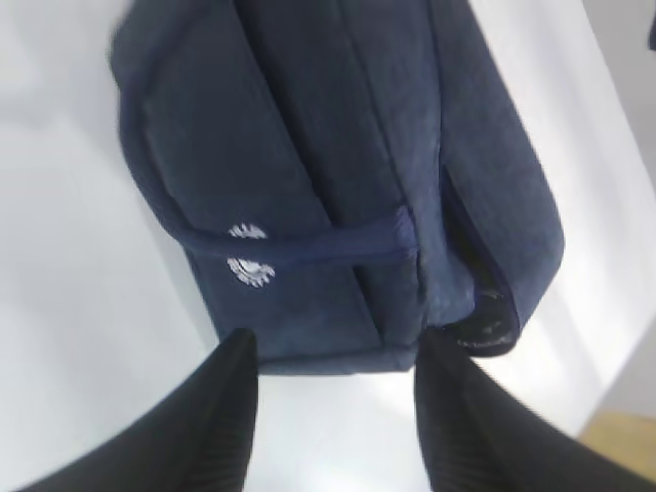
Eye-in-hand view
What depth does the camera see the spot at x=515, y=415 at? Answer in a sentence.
Seen from the camera, the spot at x=515, y=415 lies at a depth of 81 millimetres.

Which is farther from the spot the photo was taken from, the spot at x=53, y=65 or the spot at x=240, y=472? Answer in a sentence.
Seen from the camera, of the spot at x=53, y=65 and the spot at x=240, y=472 the further one is the spot at x=53, y=65.

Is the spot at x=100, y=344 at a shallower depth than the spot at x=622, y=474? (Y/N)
N.

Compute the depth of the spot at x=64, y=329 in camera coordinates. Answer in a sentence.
By my estimate, the spot at x=64, y=329 is 257 millimetres from the camera.

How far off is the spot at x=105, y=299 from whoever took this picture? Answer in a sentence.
Along the camera's viewing axis, the spot at x=105, y=299 is 270 millimetres out.

